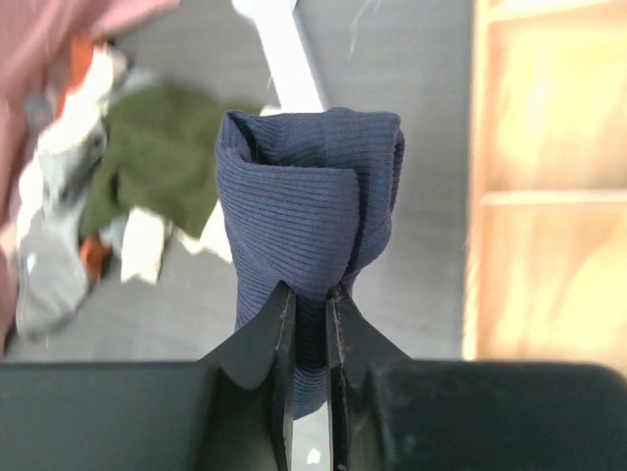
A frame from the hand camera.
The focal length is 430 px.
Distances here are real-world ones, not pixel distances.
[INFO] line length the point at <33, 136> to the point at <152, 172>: 23.0 cm
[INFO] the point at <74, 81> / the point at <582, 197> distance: 51.0 cm
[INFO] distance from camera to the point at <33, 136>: 48.7 cm
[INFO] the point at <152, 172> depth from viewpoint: 36.2 cm
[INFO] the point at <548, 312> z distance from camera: 26.1 cm
